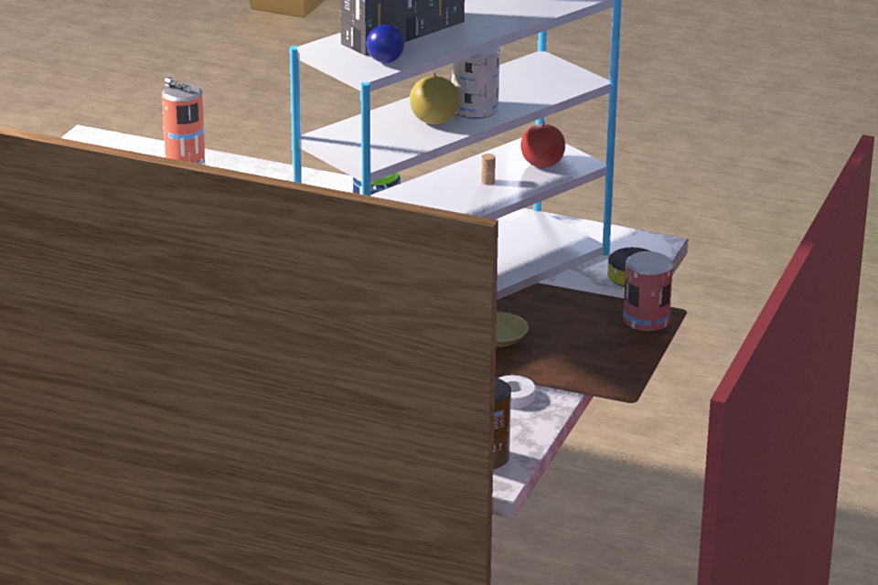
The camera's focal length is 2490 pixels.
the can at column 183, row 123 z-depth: 4.05 metres.
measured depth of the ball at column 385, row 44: 3.67 metres.
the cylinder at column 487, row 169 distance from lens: 4.01 metres.
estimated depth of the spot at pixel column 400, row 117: 3.89 metres.
